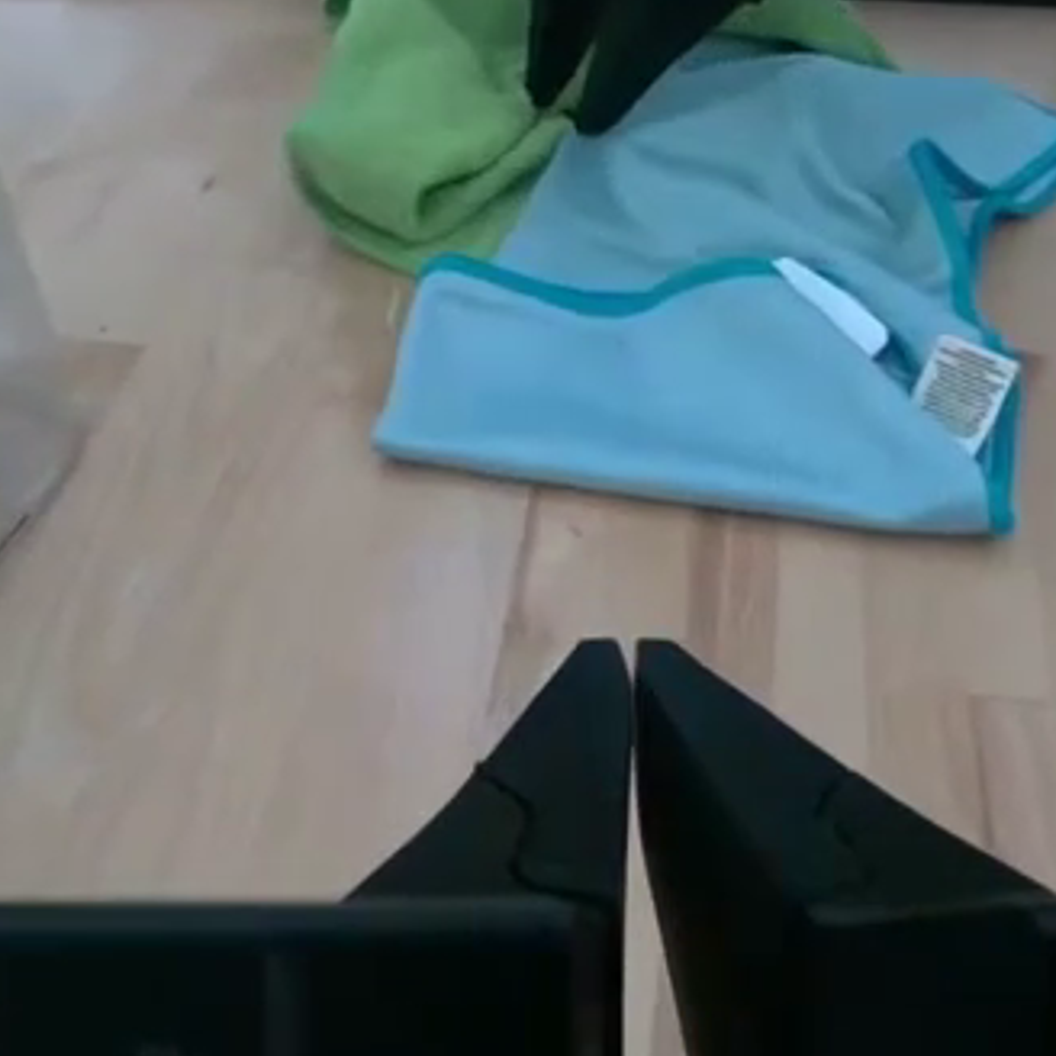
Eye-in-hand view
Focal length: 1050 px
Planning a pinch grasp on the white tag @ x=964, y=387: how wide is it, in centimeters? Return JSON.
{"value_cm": 2.4}
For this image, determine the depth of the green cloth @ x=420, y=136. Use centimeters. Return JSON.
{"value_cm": 37.8}
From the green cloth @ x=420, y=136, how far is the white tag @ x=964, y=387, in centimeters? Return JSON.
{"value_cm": 20.9}
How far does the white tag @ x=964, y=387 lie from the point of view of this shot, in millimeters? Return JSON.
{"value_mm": 304}
